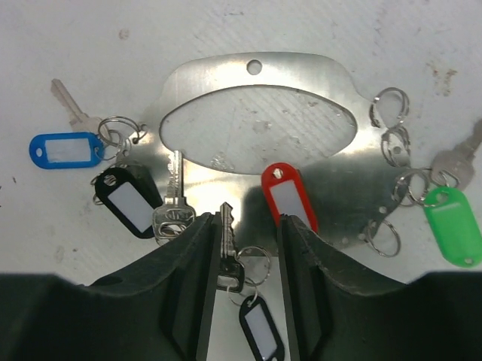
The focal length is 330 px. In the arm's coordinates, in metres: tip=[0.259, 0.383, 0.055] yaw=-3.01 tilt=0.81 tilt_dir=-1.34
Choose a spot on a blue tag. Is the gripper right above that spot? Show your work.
Blue tag: pixel (61, 150)
Spot straight below the gripper: (258, 204)
Gap right in the image ≈ -0.124 m
Gap up in the image ≈ 0.032 m
Image right, in the arm's axes = (cos(yaw), sin(yaw)) = (cos(-3.01), sin(-3.01)) = (-0.991, -0.131)
Image up, in the arm's axes = (-sin(yaw), cos(yaw)) = (0.131, -0.991)
Move = gap right * image right + gap up * image up = -0.124 * (-0.991, -0.131) + 0.032 * (0.131, -0.991) = (0.127, -0.015) m
Goal = tip + move = (0.259, 0.383) + (0.127, -0.015) = (0.386, 0.368) m
Distance to move = sqrt(0.127^2 + (-0.015)^2) = 0.128 m
Lined up (within 0.02 m)? 0.128 >= 0.02, so no
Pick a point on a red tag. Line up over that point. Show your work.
Red tag: pixel (282, 187)
Spot straight below the gripper: (258, 204)
Gap right in the image ≈ 0.015 m
Gap up in the image ≈ 0.011 m
Image right, in the arm's axes = (cos(yaw), sin(yaw)) = (cos(-3.01), sin(-3.01)) = (-0.991, -0.131)
Image up, in the arm's axes = (-sin(yaw), cos(yaw)) = (0.131, -0.991)
Move = gap right * image right + gap up * image up = 0.015 * (-0.991, -0.131) + 0.011 * (0.131, -0.991) = (-0.013, -0.013) m
Goal = tip + move = (0.259, 0.383) + (-0.013, -0.013) = (0.246, 0.370) m
Distance to move = sqrt((-0.013)^2 + (-0.013)^2) = 0.018 m
Lined up before moving (within 0.02 m)? 0.018 < 0.02, so yes
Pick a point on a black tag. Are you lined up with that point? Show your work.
Black tag: pixel (256, 319)
Spot straight below the gripper: (258, 204)
Gap right in the image ≈ 0.000 m
Gap up in the image ≈ -0.072 m
Image right, in the arm's axes = (cos(yaw), sin(yaw)) = (cos(-3.01), sin(-3.01)) = (-0.991, -0.131)
Image up, in the arm's axes = (-sin(yaw), cos(yaw)) = (0.131, -0.991)
Move = gap right * image right + gap up * image up = 0.000 * (-0.991, -0.131) + (-0.072) * (0.131, -0.991) = (-0.009, 0.071) m
Goal = tip + move = (0.259, 0.383) + (-0.009, 0.071) = (0.250, 0.454) m
Distance to move = sqrt((-0.009)^2 + 0.071^2) = 0.072 m
Lined up (within 0.02 m)? 0.072 >= 0.02, so no
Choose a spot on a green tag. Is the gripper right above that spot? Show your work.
Green tag: pixel (446, 208)
Spot straight below the gripper: (258, 204)
Gap right in the image ≈ 0.108 m
Gap up in the image ≈ 0.000 m
Image right, in the arm's axes = (cos(yaw), sin(yaw)) = (cos(-3.01), sin(-3.01)) = (-0.991, -0.131)
Image up, in the arm's axes = (-sin(yaw), cos(yaw)) = (0.131, -0.991)
Move = gap right * image right + gap up * image up = 0.108 * (-0.991, -0.131) + 0.000 * (0.131, -0.991) = (-0.107, -0.014) m
Goal = tip + move = (0.259, 0.383) + (-0.107, -0.014) = (0.152, 0.369) m
Distance to move = sqrt((-0.107)^2 + (-0.014)^2) = 0.108 m
Lined up (within 0.02 m)? 0.108 >= 0.02, so no
